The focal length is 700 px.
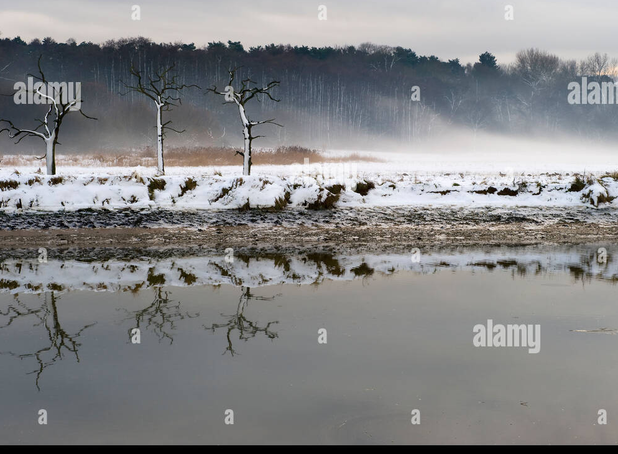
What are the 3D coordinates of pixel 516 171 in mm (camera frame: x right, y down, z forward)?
(10570, -2795, 35091)

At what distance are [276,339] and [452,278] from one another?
454 cm

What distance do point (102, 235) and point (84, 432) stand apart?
11845 mm

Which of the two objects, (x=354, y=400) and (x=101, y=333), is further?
(x=101, y=333)

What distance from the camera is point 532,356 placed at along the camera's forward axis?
7.29m

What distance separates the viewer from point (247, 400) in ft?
19.8

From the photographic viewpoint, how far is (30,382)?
255 inches

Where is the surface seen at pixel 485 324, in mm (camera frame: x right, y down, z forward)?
(2140, 1179, 8447)

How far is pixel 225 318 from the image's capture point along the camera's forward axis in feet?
29.2

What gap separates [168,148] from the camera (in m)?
58.8

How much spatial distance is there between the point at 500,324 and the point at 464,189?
14435 millimetres

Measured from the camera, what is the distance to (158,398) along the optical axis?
6104 mm

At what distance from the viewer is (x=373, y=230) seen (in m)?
17.8

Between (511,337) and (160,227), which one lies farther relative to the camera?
(160,227)

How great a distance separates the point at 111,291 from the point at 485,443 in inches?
266

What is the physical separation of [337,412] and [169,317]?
3710 mm

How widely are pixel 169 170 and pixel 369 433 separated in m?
30.4

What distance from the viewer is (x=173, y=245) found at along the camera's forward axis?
15.4 meters

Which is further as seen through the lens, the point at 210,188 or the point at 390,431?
the point at 210,188

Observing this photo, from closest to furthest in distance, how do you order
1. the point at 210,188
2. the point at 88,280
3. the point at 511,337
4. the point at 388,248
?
the point at 511,337 → the point at 88,280 → the point at 388,248 → the point at 210,188

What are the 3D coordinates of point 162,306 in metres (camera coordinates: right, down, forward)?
(-1.98, 1.07, 9.52)

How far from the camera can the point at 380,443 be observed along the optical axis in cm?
530
